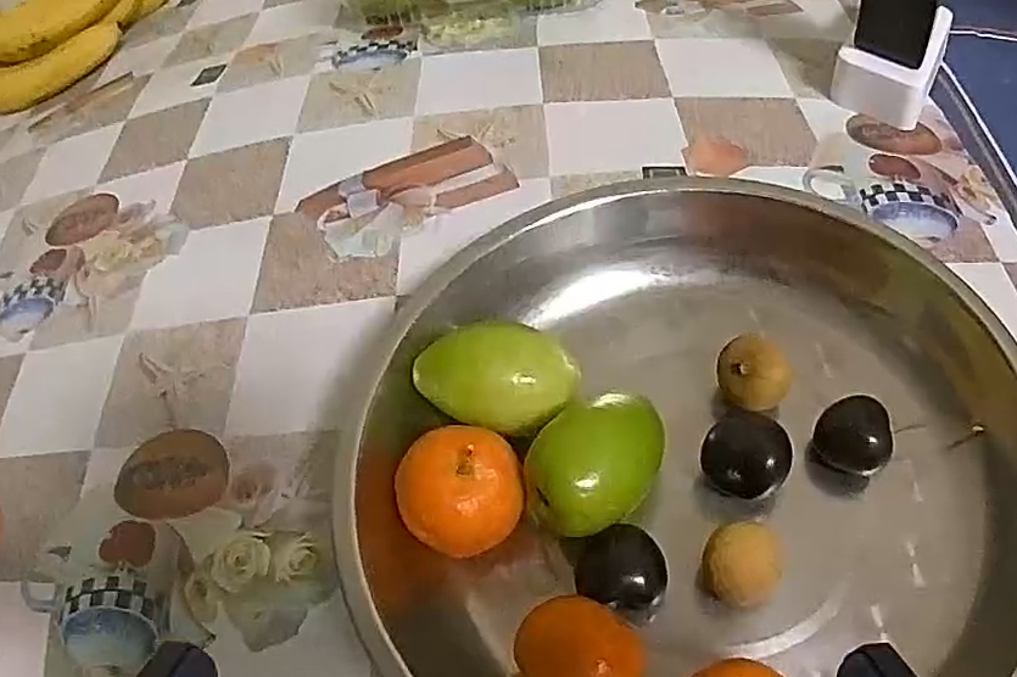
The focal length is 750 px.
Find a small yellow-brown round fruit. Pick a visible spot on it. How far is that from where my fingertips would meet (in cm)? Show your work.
Where the fingertips would meet: pixel (528, 643), depth ≈ 12.9 cm
Small yellow-brown round fruit: pixel (752, 373), depth ≈ 23.8 cm
Ahead = object depth − fingertip depth = 23.8 − 12.9 = 10.9 cm
Right of the fingertips ≈ 7.5 cm
Down from the fingertips ≈ -5.8 cm
Straight-line distance = √(ahead² + right² + down²) = √(10.9² + 7.5² + (-5.8)²) = 14.4 cm
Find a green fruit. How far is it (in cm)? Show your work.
Pixel: (596, 460)
Edge pixels: (527, 497), (662, 429)
Size in the image = √((662 − 527)² + (497 − 429)²) = 151 px
Physical size ≈ 4.6 cm
Depth = focal length × physical size ÷ size in the image = 750 × 4.6 ÷ 151 = 22.8 cm
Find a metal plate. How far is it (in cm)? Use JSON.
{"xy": [948, 559], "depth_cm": 21.7}
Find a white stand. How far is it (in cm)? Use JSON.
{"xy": [873, 87], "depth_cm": 32.1}
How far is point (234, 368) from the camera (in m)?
0.294
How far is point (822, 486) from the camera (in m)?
0.238
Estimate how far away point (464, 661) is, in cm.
21.5
